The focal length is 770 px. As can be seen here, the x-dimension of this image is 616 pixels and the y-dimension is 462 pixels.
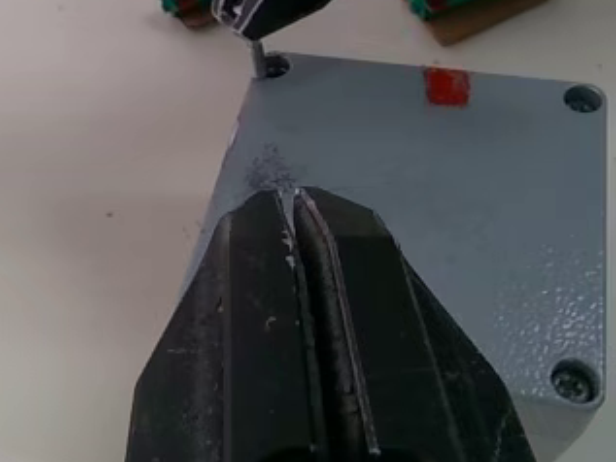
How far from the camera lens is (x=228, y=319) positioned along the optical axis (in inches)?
2.69

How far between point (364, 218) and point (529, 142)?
90 millimetres

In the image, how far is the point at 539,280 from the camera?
0.481 feet

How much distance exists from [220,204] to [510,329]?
57mm

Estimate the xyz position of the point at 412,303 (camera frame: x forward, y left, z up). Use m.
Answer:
(0.072, -0.009, -0.006)

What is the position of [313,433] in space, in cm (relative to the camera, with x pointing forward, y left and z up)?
(6.2, 0.0, -1.6)

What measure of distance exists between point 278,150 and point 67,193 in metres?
0.096

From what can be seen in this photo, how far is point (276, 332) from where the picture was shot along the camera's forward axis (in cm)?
6.8

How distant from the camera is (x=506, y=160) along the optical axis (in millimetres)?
160

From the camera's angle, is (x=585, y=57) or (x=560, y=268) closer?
(x=560, y=268)

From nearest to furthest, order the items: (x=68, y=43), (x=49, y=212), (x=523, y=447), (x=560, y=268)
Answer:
(x=523, y=447) < (x=560, y=268) < (x=49, y=212) < (x=68, y=43)

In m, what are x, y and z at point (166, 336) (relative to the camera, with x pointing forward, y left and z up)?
(0.070, 0.013, -0.009)

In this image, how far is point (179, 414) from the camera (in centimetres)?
6.2

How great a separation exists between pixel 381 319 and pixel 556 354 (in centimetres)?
7.9

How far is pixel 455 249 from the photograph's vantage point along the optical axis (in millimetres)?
151

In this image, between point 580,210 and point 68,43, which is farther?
point 68,43

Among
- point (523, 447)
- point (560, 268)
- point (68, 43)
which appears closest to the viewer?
point (523, 447)

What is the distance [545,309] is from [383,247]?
75mm

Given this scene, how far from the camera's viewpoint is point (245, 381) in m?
0.063

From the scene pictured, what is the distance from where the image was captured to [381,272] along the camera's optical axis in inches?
2.94

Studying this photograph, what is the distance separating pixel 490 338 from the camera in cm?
14.1

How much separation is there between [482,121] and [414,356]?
10.6cm

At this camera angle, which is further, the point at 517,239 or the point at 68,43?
the point at 68,43
